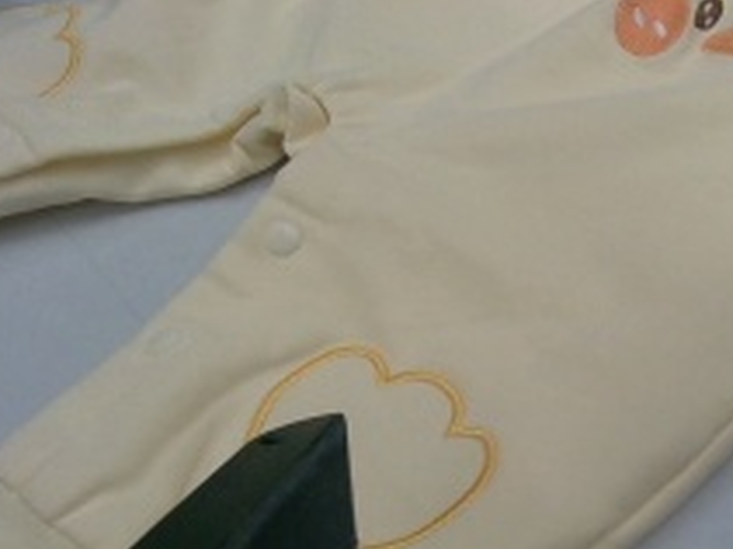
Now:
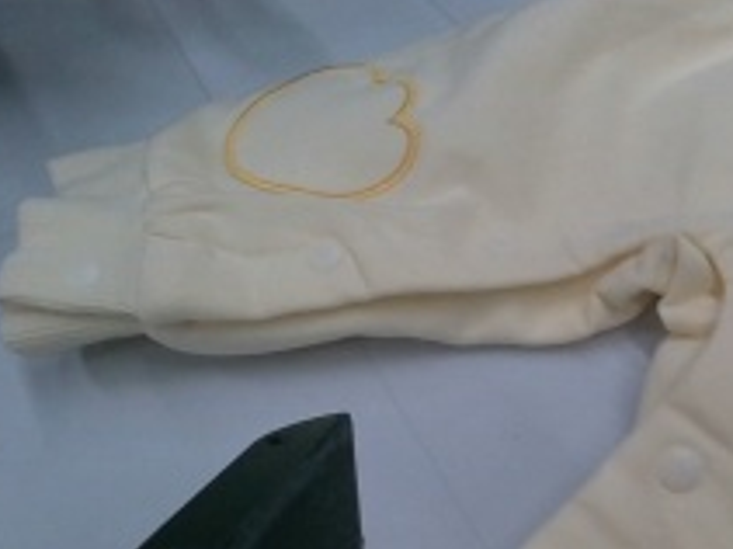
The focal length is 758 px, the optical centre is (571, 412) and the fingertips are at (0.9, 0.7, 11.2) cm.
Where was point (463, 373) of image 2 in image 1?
[142, 224]
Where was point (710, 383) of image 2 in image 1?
[301, 175]
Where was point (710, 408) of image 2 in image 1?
[302, 192]
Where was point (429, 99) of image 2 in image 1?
[89, 15]
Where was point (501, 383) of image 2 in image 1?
[172, 225]
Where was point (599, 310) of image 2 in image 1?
[241, 156]
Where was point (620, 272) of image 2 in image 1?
[251, 123]
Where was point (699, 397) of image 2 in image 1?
[294, 186]
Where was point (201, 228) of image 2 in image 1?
out of view
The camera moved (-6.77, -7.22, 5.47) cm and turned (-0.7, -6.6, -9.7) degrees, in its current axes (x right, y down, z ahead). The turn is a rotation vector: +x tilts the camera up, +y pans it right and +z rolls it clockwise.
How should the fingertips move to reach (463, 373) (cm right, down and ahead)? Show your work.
In image 1: (142, 224)
Lens distortion: small
Corrected for the turn = (142, 224) rotated by (0.7, 6.6, 9.7) degrees = (285, 165)
Parallax in y = 165 - 373 = -208 px
Pixels from centre = 165 - 412 = -247 px
Depth = (focal length · move down - pixels from centre · move ahead) / parallax = (758 · (-7.22) - (-247) · 5.47) / (-208) = (-5472.76 - (-1351.09)) / (-208) = -4121.67 / (-208) = 19.8 cm
Right of the camera = (x - centre x) · depth / focal length = (463 - 571) · 19.8 / 758 = -2.8 cm
Down from the camera = (y - centre y) · depth / focal length = (373 - 412) · 19.8 / 758 = -1.0 cm
Offset = (right, down, depth) - fingertips = (-2.8, -1.0, 19.8) - (0.9, 0.7, 11.2) = (-3.7, -1.7, 8.6) cm
Between the fingers? no
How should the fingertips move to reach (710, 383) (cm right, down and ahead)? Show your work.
In image 1: (301, 175)
Lens distortion: small
Corrected for the turn = (301, 175) rotated by (0.7, 6.6, 9.7) degrees = (437, 138)
Parallax in x = 437 - 710 = -273 px
Pixels from centre = 437 - 571 = -134 px
Depth = (focal length · move right - pixels from centre · move ahead) / parallax = (758 · (-6.77) - (-134) · 5.47) / (-273) = (-5131.66 - (-732.98)) / (-273) = -4398.68 / (-273) = 16.1 cm
Right of the camera = (x - centre x) · depth / focal length = (710 - 571) · 16.1 / 758 = 3.0 cm
Down from the camera = (y - centre y) · depth / focal length = (383 - 412) · 16.1 / 758 = -0.6 cm
Offset = (right, down, depth) - fingertips = (3.0, -0.6, 16.1) - (0.9, 0.7, 11.2) = (2.1, -1.3, 4.9) cm
Between the fingers? no
